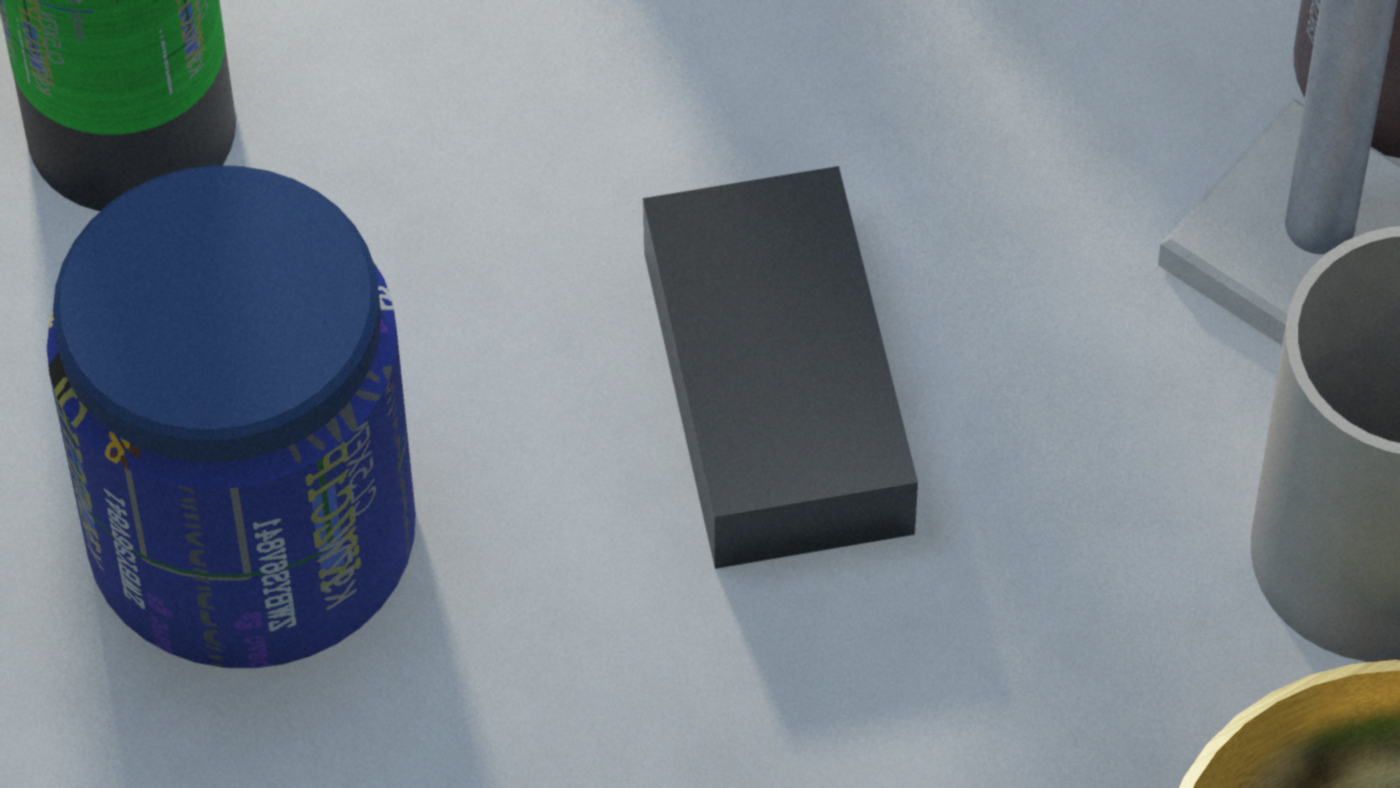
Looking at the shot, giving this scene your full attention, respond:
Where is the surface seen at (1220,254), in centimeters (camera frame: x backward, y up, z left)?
(-146.2, 3.9, -14.4)

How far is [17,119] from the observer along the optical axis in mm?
1506

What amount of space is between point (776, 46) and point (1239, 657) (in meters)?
0.235

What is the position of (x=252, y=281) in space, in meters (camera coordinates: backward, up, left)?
(-1.333, 0.028, 0.113)

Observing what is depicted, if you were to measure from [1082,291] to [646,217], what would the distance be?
12.5 centimetres

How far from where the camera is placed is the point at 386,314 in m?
1.349

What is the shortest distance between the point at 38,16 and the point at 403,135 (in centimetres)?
13.2

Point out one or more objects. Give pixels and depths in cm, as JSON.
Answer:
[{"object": "jar", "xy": [233, 416], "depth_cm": 131.2}]

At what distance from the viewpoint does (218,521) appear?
52.70 inches

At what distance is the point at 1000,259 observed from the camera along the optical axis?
147.9cm

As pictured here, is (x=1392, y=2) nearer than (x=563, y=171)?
Yes

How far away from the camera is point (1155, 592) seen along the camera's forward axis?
1423 millimetres

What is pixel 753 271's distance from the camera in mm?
1444

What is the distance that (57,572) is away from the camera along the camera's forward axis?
1.428 m

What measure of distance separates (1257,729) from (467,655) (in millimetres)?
213

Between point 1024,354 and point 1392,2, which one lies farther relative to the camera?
point 1024,354

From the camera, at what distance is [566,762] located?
4.583 feet
